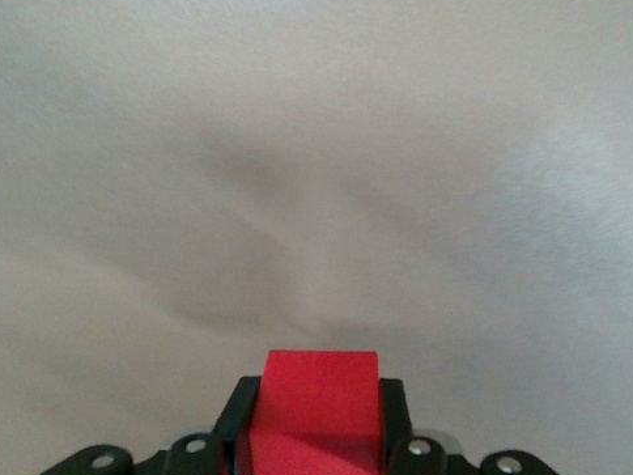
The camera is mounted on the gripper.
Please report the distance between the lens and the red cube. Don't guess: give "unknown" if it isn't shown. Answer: approximately 12.5 centimetres
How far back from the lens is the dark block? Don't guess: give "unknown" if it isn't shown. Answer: unknown
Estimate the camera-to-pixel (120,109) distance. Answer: approximately 18.2 centimetres
